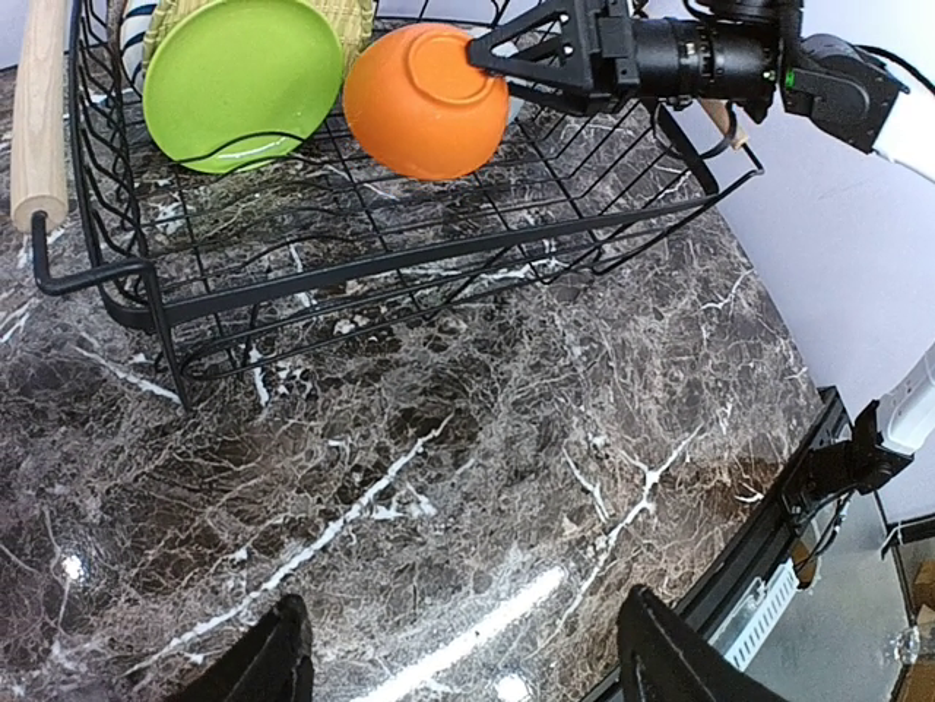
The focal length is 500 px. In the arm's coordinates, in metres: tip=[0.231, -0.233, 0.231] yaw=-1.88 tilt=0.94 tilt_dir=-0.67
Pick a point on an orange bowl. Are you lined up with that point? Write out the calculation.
Orange bowl: pixel (427, 113)
Spot straight below the gripper: (308, 584)
Offset right in the picture ~ 0.019 m
Offset up in the picture ~ 0.258 m
Picture right, in the arm's axes = (cos(yaw), sin(yaw)) = (cos(-1.88), sin(-1.88)) = (-0.304, -0.953)
Picture up, in the arm's axes = (-sin(yaw), cos(yaw)) = (0.953, -0.304)
Move = offset right * picture right + offset up * picture up = 0.019 * (-0.304, -0.953) + 0.258 * (0.953, -0.304) = (0.240, -0.097) m
New position = tip + move = (0.231, -0.233) + (0.240, -0.097) = (0.471, -0.330) m
Length of the move = sqrt(0.240**2 + (-0.097)**2) = 0.259 m
Lined up (within 0.02 m)? 0.259 >= 0.02, so no
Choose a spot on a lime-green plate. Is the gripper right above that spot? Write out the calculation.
Lime-green plate: pixel (244, 69)
Spot straight below the gripper: (308, 584)
Offset right in the picture ~ -0.103 m
Offset up in the picture ~ 0.316 m
Picture right, in the arm's axes = (cos(yaw), sin(yaw)) = (cos(-1.88), sin(-1.88)) = (-0.304, -0.953)
Picture up, in the arm's axes = (-sin(yaw), cos(yaw)) = (0.953, -0.304)
Move = offset right * picture right + offset up * picture up = -0.103 * (-0.304, -0.953) + 0.316 * (0.953, -0.304) = (0.332, 0.002) m
New position = tip + move = (0.231, -0.233) + (0.332, 0.002) = (0.563, -0.231) m
Length of the move = sqrt(0.332**2 + 0.002**2) = 0.332 m
Lined up (within 0.02 m)? 0.332 >= 0.02, so no
